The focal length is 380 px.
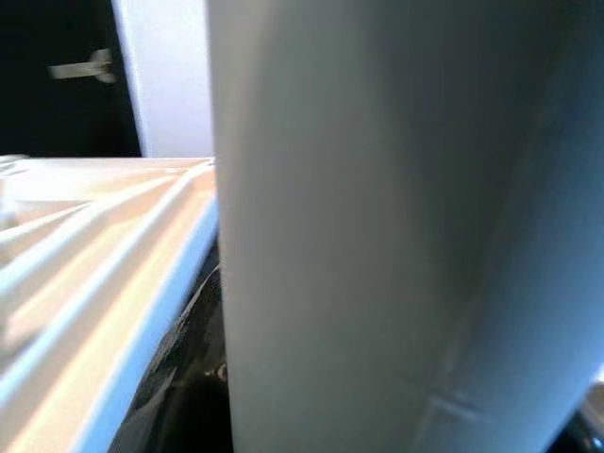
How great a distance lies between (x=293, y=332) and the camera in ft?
0.20

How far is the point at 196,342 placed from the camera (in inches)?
2.43

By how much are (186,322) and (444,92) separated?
5.5 centimetres

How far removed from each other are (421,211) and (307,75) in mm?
32

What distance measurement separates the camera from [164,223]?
340 mm

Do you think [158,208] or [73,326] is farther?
[158,208]

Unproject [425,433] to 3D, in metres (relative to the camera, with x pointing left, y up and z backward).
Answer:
(-0.018, -0.032, -0.056)

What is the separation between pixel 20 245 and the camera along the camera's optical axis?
29.9cm

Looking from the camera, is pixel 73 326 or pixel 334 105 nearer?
pixel 334 105

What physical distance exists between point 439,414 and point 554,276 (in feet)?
0.08

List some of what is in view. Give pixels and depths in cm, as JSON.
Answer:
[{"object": "leg", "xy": [377, 226], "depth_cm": 5.2}]

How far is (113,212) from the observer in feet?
1.22

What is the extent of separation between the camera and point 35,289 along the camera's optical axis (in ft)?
0.81

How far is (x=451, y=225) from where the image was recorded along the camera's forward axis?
4.8 cm

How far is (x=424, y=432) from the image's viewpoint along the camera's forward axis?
0.183ft

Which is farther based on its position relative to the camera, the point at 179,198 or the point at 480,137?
the point at 179,198

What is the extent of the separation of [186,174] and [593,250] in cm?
46.3

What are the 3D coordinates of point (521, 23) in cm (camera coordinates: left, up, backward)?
(-2.3, 2.1, -4.0)
